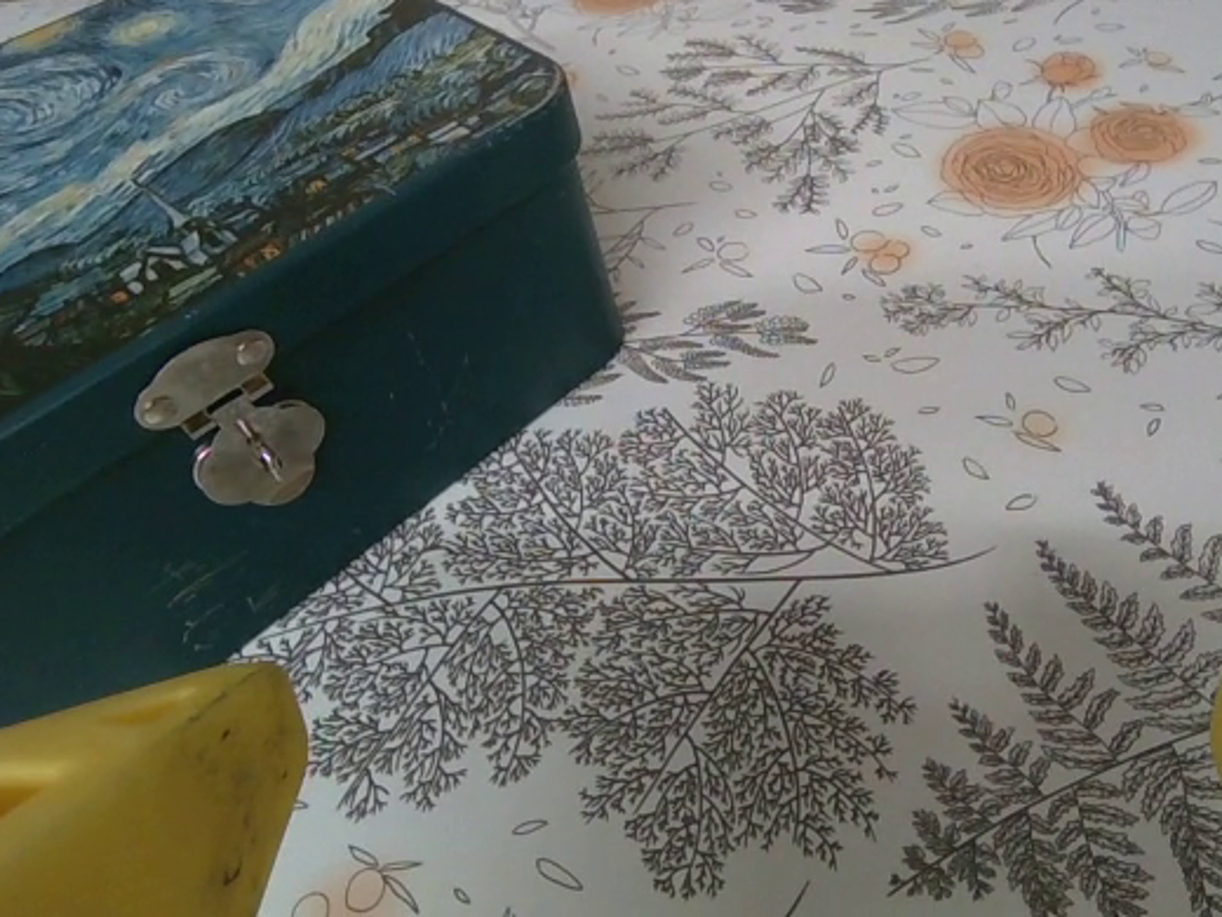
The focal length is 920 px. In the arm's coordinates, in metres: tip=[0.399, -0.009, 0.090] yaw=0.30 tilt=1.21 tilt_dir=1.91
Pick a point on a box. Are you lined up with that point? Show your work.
Box: pixel (299, 271)
Going straight down, the gripper lands at: (798, 894)
Gap right in the picture ≈ -0.076 m
Gap up in the picture ≈ 0.077 m
Picture right, in the arm's axes = (cos(yaw), sin(yaw)) = (cos(0.30), sin(0.30)) = (0.955, 0.296)
Picture up, in the arm's axes = (-sin(yaw), cos(yaw)) = (-0.296, 0.955)
Move = gap right × picture right + gap up × picture up = -0.076 × (0.955, 0.296) + 0.077 × (-0.296, 0.955) = (-0.095, 0.051) m
Goal = tip + move = (0.399, -0.009) + (-0.095, 0.051) = (0.304, 0.042) m
Length of the move = √((-0.095)² + 0.051²) = 0.108 m
Lined up (within 0.02 m)? 0.108 ≥ 0.02, so no
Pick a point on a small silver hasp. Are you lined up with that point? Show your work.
Small silver hasp: pixel (257, 459)
Going straight down, the gripper lands at: (798, 894)
Gap right in the picture ≈ -0.091 m
Gap up in the picture ≈ 0.061 m
Picture right, in the arm's axes = (cos(yaw), sin(yaw)) = (cos(0.30), sin(0.30)) = (0.955, 0.296)
Picture up, in the arm's axes = (-sin(yaw), cos(yaw)) = (-0.296, 0.955)
Move = gap right × picture right + gap up × picture up = -0.091 × (0.955, 0.296) + 0.061 × (-0.296, 0.955) = (-0.105, 0.031) m
Goal = tip + move = (0.399, -0.009) + (-0.105, 0.031) = (0.294, 0.022) m
Length of the move = √((-0.105)² + 0.031²) = 0.109 m
Lined up (within 0.02 m)? 0.109 ≥ 0.02, so no
